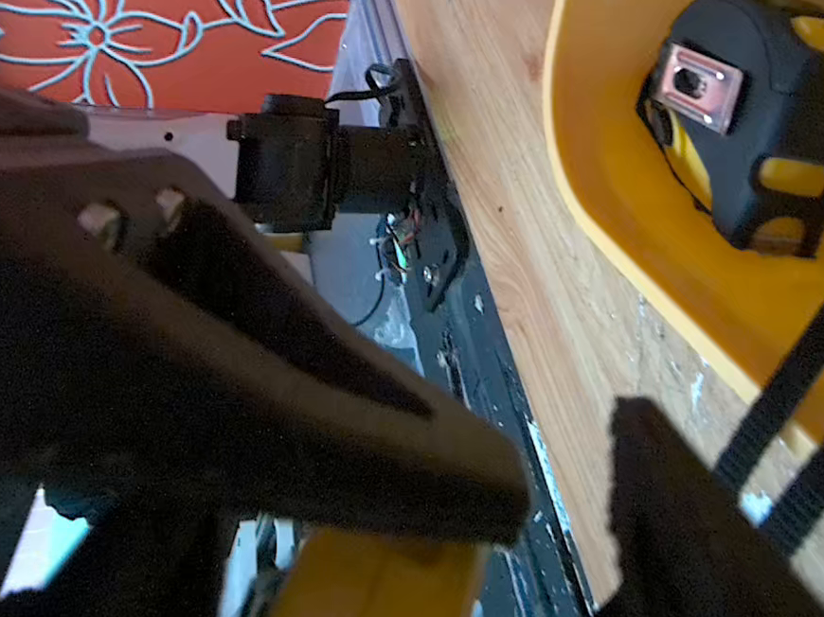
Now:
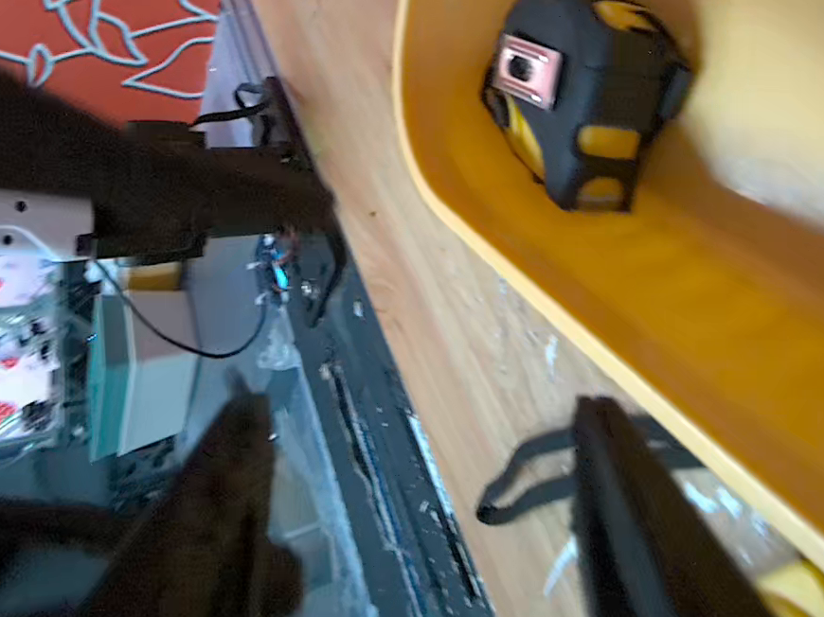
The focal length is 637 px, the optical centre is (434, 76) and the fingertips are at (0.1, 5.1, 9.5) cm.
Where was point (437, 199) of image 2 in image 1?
[583, 212]
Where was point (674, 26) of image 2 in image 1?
out of view
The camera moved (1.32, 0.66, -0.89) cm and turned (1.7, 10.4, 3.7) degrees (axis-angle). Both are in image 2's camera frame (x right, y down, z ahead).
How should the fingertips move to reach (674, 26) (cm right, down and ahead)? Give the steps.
In image 1: out of view, so can't triangulate
Estimated depth ≈ 20.9 cm
Right of the camera = (x - centre x) · depth / focal length = (674 - 434) · 20.9 / 637 = 7.9 cm
Down from the camera = (y - centre y) · depth / focal length = (26 - 76) · 20.9 / 637 = -1.6 cm
Offset = (right, down, depth) - fingertips = (7.9, -1.6, 20.9) - (0.1, 5.1, 9.5) = (7.8, -6.7, 11.4) cm
Between the fingers? no
